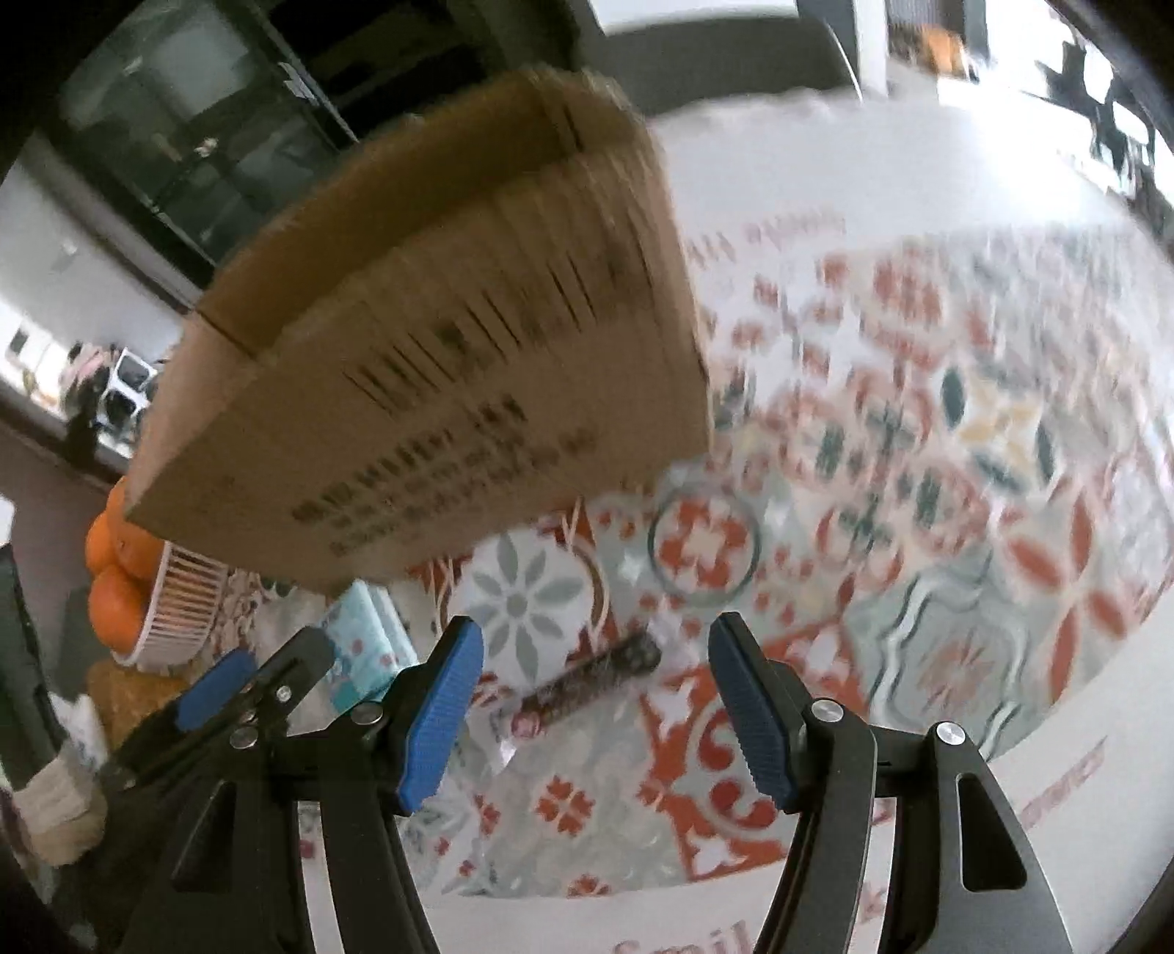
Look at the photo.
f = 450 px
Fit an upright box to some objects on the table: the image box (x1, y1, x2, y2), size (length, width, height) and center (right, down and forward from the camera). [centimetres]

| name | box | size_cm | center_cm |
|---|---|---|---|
| clear plastic snack packet | [467, 618, 700, 776] | [11.5, 3.0, 1.7] | [-1.0, 9.5, 17.7] |

